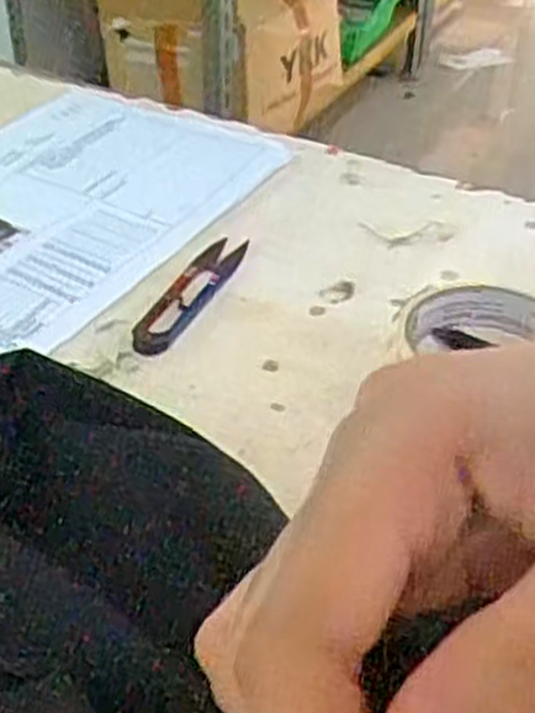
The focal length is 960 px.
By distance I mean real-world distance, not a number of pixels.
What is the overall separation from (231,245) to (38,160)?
0.568 ft

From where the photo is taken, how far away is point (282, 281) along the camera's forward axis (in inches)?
21.84

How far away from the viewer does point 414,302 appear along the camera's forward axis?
19.97 inches

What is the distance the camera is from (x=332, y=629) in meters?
0.134

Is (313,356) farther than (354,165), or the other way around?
(354,165)

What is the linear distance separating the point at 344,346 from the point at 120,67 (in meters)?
1.451

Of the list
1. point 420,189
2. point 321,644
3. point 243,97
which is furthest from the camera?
point 243,97

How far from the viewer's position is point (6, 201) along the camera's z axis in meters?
0.618

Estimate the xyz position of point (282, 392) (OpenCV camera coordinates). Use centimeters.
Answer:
(0.8, 1.8, 48.6)

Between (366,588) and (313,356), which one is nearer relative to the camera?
(366,588)

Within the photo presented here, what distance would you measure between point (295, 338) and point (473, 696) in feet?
1.301

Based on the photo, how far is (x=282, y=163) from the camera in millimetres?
653

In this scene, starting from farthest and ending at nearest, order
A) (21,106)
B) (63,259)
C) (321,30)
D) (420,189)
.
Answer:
(321,30), (21,106), (420,189), (63,259)

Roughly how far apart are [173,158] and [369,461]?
547 mm

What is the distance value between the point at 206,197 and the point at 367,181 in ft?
0.362

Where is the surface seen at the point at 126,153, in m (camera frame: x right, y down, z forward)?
(-0.099, -0.143, 0.665)

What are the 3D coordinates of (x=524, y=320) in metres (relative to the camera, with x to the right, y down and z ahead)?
(0.135, -0.019, 0.516)

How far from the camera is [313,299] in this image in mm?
548

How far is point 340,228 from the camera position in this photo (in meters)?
0.599

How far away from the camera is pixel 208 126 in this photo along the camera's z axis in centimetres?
70.4

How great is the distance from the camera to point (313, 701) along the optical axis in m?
0.130

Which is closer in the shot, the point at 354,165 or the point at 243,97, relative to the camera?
the point at 354,165

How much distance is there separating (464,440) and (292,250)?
43.4cm
